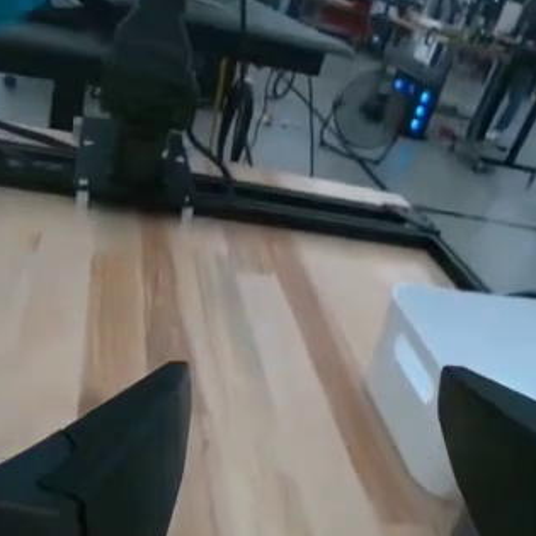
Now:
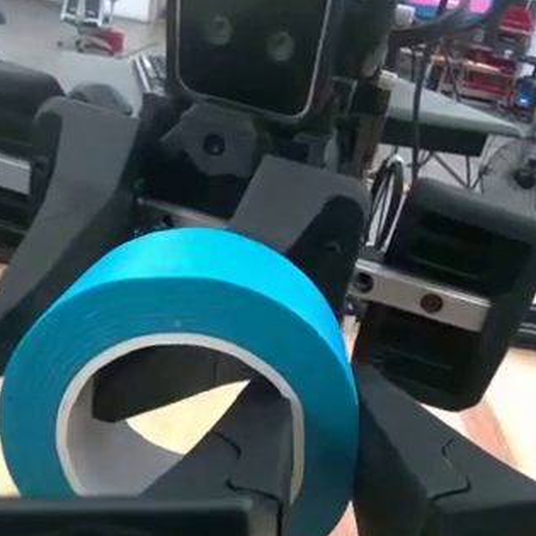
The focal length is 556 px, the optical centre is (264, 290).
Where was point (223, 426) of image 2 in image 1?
on the gripper
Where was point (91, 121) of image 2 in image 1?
moved
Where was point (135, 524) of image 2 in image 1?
on the gripper
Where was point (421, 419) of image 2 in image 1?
on the gripper
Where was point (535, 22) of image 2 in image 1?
out of view
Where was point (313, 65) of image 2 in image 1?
out of view
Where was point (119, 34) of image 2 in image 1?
out of view
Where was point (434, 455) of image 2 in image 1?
on the gripper
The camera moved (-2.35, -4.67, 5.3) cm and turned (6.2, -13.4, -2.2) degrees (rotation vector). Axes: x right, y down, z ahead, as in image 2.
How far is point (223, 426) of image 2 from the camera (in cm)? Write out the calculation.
Match in image 1: it moves with the camera, so can't triangulate
Depth: about 7.8 cm
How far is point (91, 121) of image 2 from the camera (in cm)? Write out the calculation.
Match in image 1: it moved, so can't triangulate
Depth: about 14.6 cm
